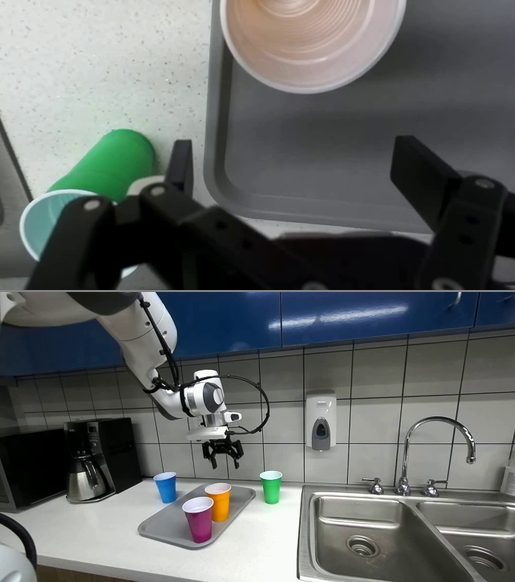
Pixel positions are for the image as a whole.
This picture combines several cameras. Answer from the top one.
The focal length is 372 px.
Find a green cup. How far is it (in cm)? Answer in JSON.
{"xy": [101, 168], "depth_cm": 29.4}
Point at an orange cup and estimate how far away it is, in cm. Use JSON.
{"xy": [313, 13], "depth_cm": 28.8}
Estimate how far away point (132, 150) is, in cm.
33.7
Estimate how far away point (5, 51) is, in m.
0.338
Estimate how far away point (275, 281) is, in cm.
7.2
